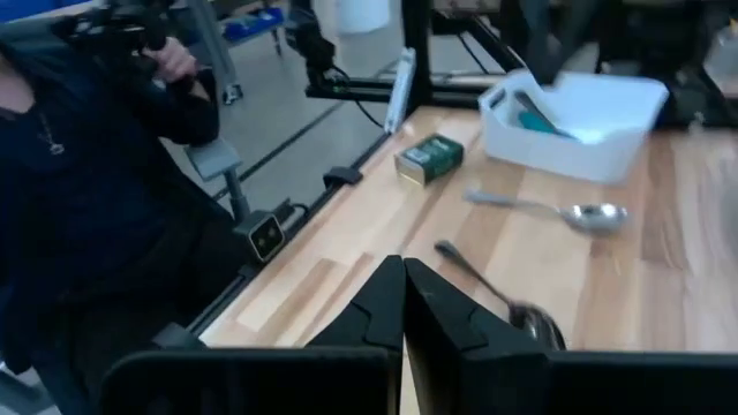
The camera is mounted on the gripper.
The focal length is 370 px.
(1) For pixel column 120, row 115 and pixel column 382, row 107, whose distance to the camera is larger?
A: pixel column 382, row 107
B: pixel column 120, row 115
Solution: A: pixel column 382, row 107
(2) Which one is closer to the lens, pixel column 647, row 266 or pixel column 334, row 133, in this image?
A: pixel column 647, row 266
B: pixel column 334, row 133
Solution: A: pixel column 647, row 266
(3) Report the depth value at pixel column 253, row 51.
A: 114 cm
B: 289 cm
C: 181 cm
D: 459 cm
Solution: D: 459 cm
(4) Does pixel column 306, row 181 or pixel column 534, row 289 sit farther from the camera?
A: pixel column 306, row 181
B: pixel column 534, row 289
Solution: A: pixel column 306, row 181
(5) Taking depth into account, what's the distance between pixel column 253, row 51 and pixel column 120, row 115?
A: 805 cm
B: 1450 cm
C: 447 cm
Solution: C: 447 cm
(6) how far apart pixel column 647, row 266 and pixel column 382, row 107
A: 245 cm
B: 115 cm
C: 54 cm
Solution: C: 54 cm
